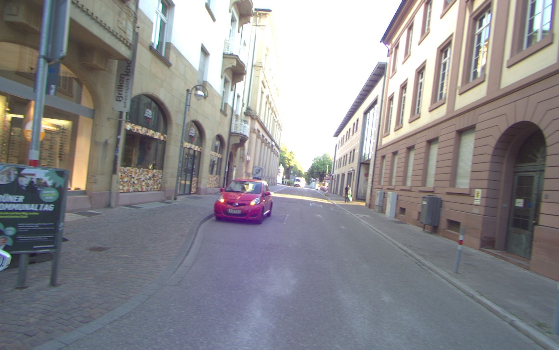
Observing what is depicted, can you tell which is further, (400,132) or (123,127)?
(400,132)

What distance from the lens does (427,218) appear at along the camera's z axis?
11723mm

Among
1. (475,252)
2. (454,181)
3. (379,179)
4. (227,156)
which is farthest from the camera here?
(379,179)

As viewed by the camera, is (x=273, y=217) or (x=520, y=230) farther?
(x=273, y=217)

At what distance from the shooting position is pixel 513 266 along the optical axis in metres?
7.25

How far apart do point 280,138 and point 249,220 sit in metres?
51.9

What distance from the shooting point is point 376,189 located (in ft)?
73.9

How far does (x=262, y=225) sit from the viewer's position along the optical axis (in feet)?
30.6

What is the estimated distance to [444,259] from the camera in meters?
7.55

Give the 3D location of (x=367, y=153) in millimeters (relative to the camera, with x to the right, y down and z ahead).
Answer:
(8471, -2704, 28011)

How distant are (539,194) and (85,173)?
1232 centimetres

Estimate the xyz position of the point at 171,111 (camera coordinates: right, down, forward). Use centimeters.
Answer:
(-441, -275, 1157)

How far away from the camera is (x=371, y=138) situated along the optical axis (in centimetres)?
2771

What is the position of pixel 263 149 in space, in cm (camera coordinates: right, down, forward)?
(-224, -413, 3698)

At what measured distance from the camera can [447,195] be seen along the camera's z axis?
1142 cm

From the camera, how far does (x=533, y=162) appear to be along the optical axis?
905 centimetres

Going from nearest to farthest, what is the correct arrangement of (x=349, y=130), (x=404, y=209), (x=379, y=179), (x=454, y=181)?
(x=454, y=181)
(x=404, y=209)
(x=379, y=179)
(x=349, y=130)

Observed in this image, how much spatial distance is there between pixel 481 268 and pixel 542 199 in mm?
2845

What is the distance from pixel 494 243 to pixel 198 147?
1337 centimetres

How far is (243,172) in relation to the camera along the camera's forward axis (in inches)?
1118

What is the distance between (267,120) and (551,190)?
33.3 meters

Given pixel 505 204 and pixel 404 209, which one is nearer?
pixel 505 204

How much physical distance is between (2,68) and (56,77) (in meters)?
6.52
